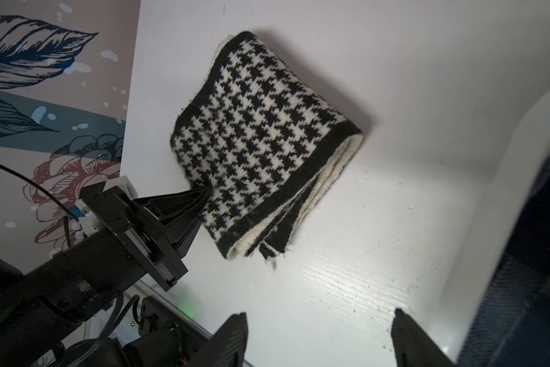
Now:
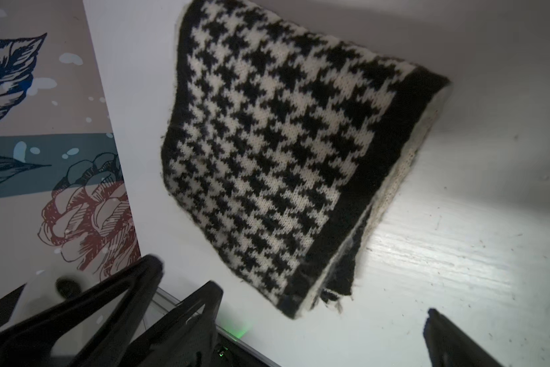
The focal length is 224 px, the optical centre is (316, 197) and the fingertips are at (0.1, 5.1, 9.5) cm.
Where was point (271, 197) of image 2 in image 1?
[247, 169]
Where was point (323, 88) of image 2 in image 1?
[296, 114]
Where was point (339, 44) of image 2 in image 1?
[311, 95]
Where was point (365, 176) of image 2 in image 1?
[306, 168]
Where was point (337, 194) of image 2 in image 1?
[288, 176]
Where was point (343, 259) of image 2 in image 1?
[282, 222]
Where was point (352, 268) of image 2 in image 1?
[289, 231]
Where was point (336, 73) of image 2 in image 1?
[305, 109]
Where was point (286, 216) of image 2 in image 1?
[253, 183]
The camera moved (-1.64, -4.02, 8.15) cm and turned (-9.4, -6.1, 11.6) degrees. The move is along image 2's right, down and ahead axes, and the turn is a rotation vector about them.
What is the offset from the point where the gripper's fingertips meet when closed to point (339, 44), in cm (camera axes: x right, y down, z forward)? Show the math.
Match in image 1: (311, 95)
Lens distortion: small, but non-square pixels can throw off triangulation
Depth by eye ≈ 12.1 cm
Right of the camera ≈ 1.2 cm
Down from the camera ≈ -7.7 cm
From the fingertips = (right, down, depth) − fingertips = (1.2, -7.7, 12.1) − (0.1, 5.1, 9.5) = (1.1, -12.8, 2.6) cm
Between the fingers? no
